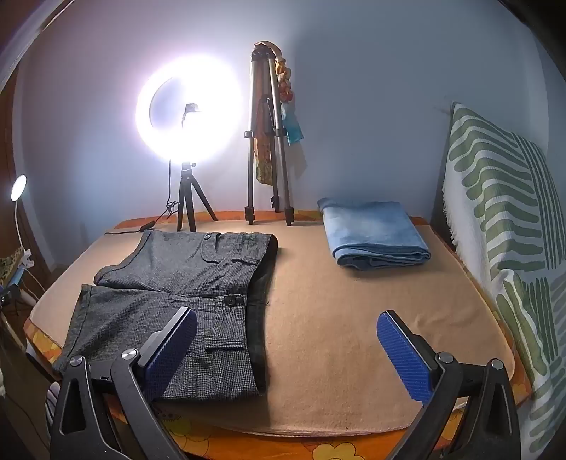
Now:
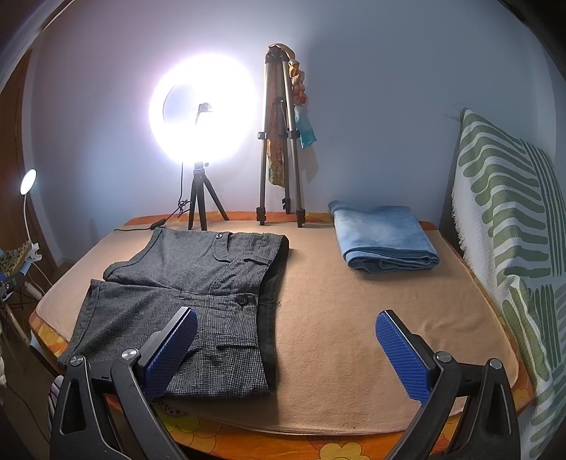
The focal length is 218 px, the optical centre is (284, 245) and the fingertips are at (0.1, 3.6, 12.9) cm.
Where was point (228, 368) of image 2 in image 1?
[217, 371]
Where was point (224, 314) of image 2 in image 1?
[213, 315]
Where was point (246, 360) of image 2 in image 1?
[235, 362]
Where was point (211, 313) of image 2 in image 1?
[200, 316]
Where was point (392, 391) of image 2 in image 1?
[386, 389]
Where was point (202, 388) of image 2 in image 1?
[192, 392]
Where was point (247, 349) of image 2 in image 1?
[235, 351]
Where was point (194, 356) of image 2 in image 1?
[184, 359]
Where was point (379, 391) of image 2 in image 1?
[372, 390]
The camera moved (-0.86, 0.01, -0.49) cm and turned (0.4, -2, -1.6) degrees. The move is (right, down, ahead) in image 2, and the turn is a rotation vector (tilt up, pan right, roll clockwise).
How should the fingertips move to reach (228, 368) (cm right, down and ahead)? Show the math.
In image 1: (217, 371)
Lens distortion: too large to triangulate
Depth by eye ≈ 23.3 cm
Right of the camera ≈ -7.0 cm
Down from the camera ≈ 15.3 cm
From the fingertips = (right, down, depth) - fingertips = (-7.0, 15.3, 23.3) - (0.1, 3.6, 12.9) = (-7.1, 11.7, 10.4) cm
If I closed now, would that point be between the fingertips? no
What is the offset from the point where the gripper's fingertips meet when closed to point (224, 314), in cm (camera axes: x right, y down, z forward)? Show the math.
In image 1: (213, 315)
Lens distortion: small
With the camera's turn undone = (213, 315) rotated by (-0.4, 2, 1.6) degrees = (219, 314)
Disparity in x = 219 - 224 = -5 px, too small to triangulate
Depth by eye ≈ 32.2 cm
Right of the camera ≈ -9.5 cm
Down from the camera ≈ 10.9 cm
From the fingertips = (right, down, depth) - fingertips = (-9.5, 10.9, 32.2) - (0.1, 3.6, 12.9) = (-9.6, 7.3, 19.3) cm
If I closed now, would that point be between the fingertips? no
